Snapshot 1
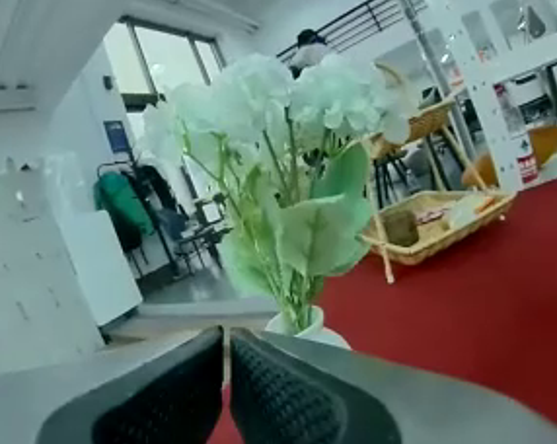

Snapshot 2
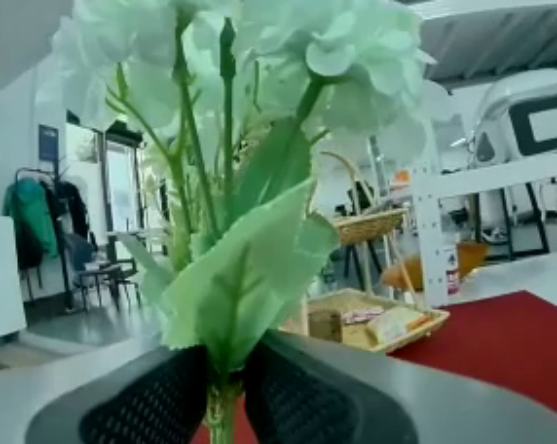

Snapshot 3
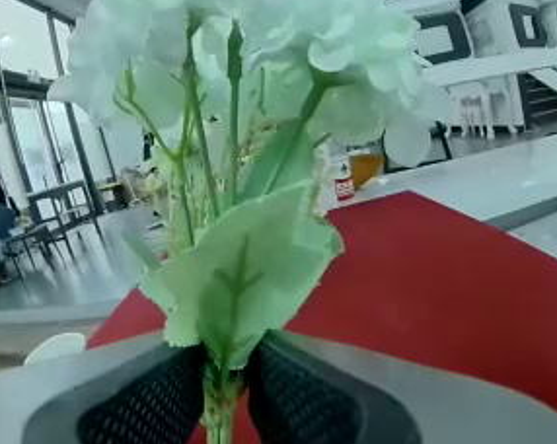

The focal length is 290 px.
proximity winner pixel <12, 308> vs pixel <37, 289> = pixel <12, 308>
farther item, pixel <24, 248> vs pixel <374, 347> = pixel <24, 248>
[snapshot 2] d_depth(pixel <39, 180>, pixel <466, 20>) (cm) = 186.3
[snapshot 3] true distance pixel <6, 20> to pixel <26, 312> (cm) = 457.2
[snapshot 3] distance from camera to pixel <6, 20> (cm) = 273.9
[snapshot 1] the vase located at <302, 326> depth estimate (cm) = 17.7
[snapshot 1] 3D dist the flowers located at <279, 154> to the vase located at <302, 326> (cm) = 10.2
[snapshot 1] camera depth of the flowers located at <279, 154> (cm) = 14.8
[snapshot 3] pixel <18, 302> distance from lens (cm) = 169.8
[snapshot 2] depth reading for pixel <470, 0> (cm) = 56.0
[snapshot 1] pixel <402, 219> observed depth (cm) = 50.5
